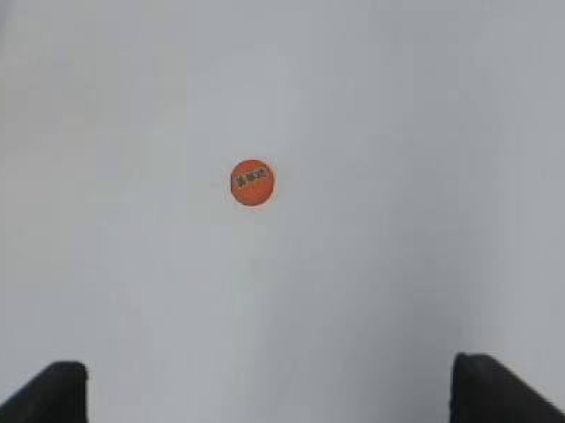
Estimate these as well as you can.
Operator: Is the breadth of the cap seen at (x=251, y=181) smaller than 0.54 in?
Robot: no
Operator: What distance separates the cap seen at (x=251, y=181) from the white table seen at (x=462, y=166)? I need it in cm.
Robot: 14.5 cm
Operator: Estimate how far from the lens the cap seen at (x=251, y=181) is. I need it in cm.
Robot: 45.8 cm
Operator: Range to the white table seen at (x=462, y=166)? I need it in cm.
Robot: 47.6 cm
